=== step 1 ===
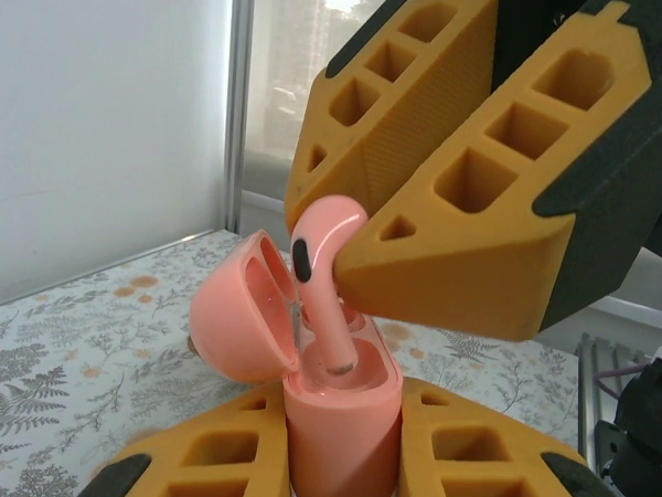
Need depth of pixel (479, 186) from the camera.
0.075 meters
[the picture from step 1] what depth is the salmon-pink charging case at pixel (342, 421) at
0.068 meters
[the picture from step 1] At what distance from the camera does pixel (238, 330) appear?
0.073 meters
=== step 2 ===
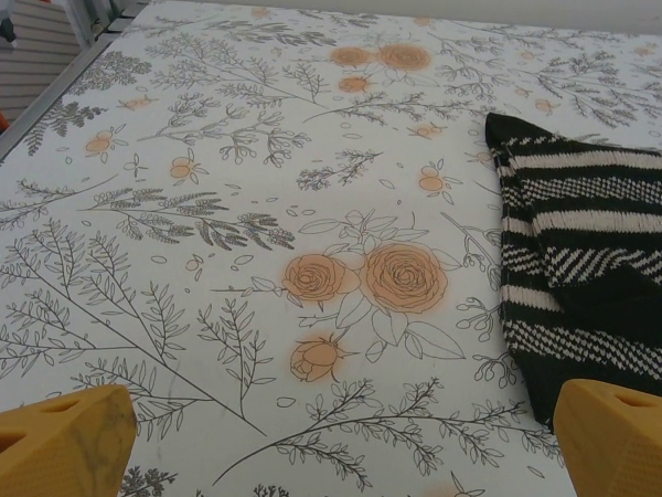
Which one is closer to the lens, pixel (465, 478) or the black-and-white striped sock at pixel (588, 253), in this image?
pixel (465, 478)
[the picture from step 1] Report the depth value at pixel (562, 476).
0.061 meters
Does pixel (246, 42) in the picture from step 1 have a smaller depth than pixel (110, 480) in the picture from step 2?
no
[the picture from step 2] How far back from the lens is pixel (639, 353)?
0.171 meters
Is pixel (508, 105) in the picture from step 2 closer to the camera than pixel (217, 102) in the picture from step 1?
yes
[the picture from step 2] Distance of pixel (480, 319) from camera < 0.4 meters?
yes
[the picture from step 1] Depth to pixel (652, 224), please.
0.081 meters
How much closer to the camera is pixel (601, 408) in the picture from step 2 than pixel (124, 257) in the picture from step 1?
0.731 meters
